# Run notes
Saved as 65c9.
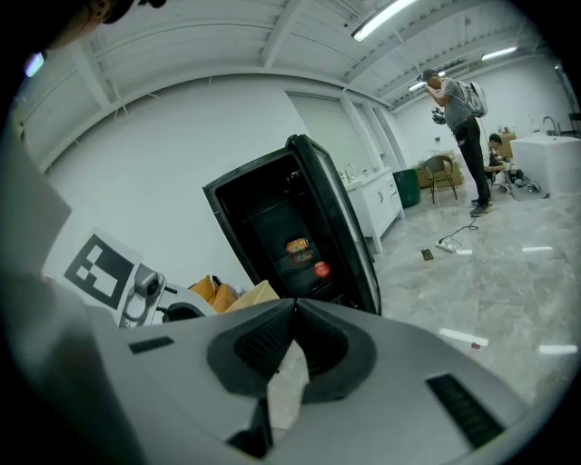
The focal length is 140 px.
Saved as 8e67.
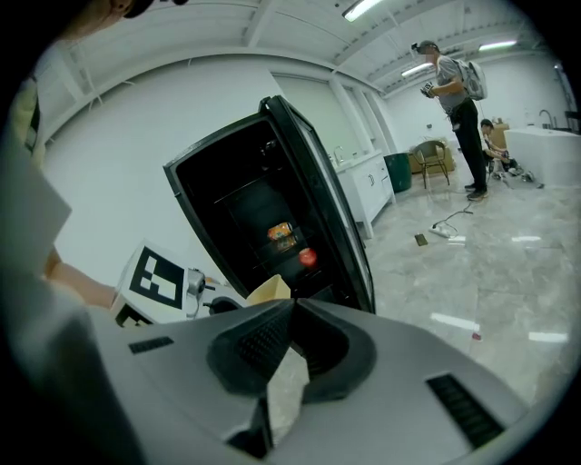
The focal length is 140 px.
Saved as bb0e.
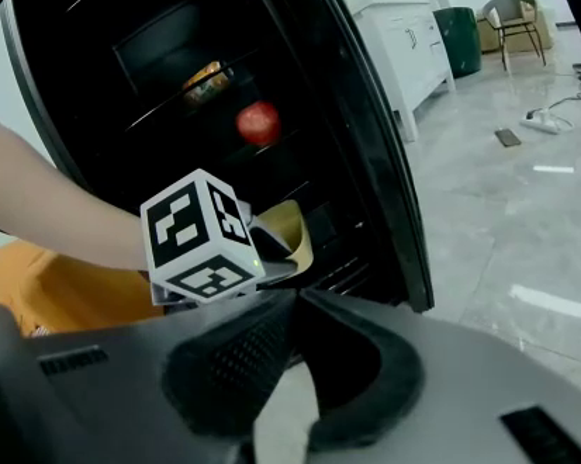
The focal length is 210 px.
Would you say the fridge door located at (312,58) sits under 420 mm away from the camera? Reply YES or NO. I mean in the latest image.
YES
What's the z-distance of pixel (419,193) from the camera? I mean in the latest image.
Around 706 mm
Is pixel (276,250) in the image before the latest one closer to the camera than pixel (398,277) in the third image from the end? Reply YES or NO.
YES
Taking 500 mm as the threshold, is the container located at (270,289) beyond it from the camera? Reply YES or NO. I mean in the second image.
NO
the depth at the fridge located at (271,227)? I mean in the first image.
Around 758 mm
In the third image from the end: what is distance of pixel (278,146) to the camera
Around 1341 mm
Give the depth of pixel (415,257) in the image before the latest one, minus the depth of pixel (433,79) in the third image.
-189 mm
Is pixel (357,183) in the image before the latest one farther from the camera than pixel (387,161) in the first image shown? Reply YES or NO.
NO
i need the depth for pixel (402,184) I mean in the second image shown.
Around 1865 mm
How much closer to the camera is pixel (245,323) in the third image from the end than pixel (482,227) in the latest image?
422 mm
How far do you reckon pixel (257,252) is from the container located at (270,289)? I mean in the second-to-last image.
Around 416 mm
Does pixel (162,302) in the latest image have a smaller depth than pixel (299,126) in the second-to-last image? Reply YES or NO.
YES
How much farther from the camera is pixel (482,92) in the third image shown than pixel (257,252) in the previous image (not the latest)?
247 mm
